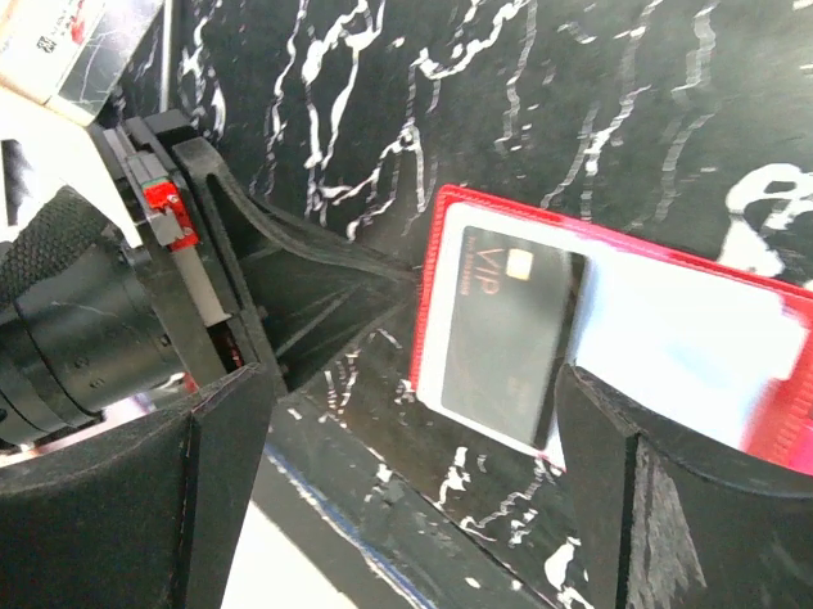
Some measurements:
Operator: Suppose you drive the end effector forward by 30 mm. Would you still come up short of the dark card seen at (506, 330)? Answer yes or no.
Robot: Yes.
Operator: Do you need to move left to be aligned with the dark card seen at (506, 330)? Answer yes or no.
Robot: No.
